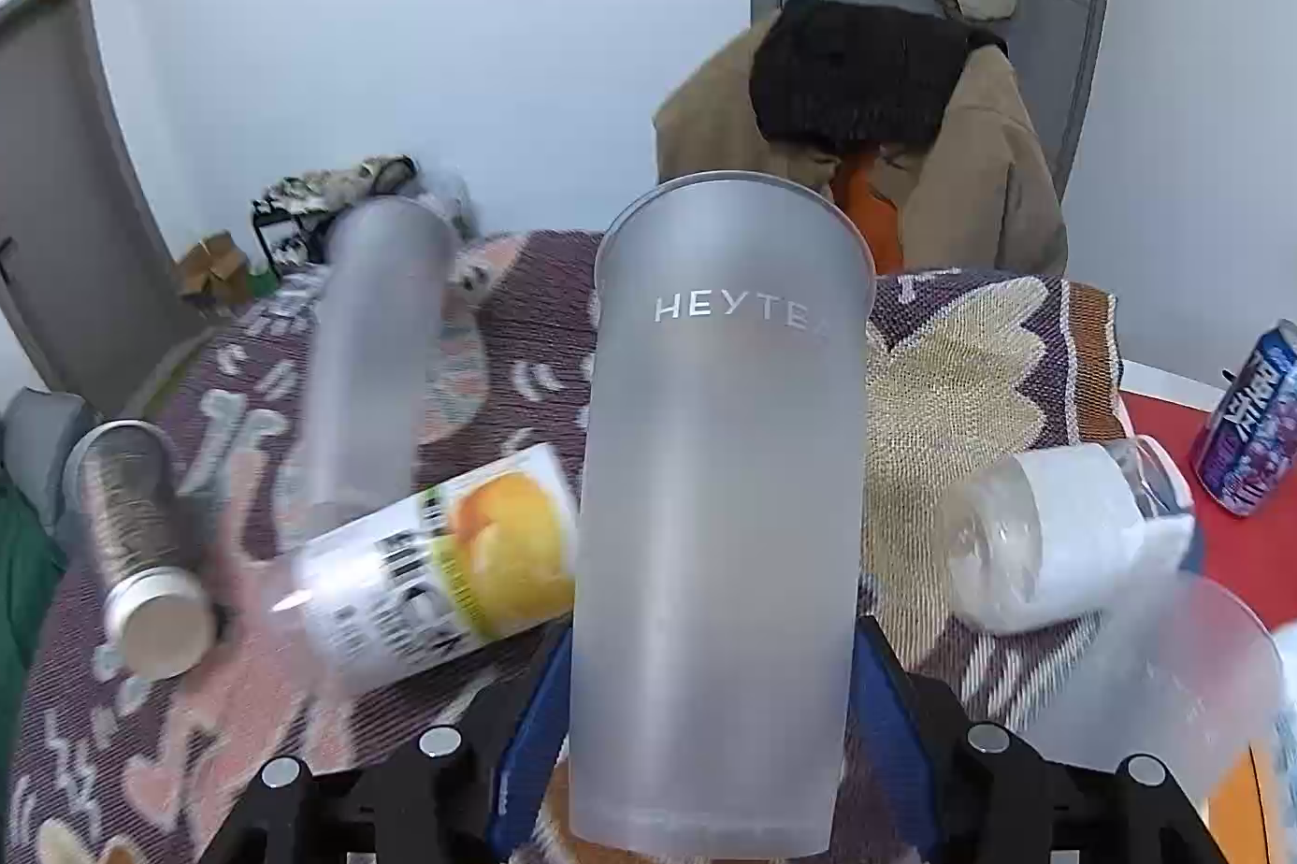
Can the hand, opened 0.1 m, get around the tall frosted grey cup? Return a boolean. -> True
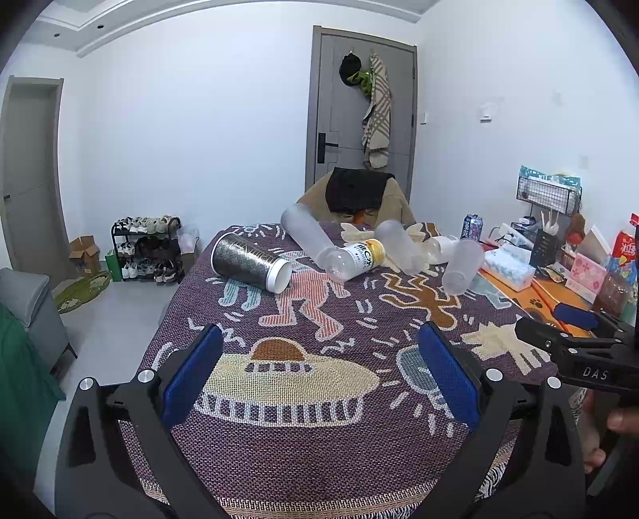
Can the hand, opened 0.03 m, get around the dark glittery cup? Return a boolean. -> False
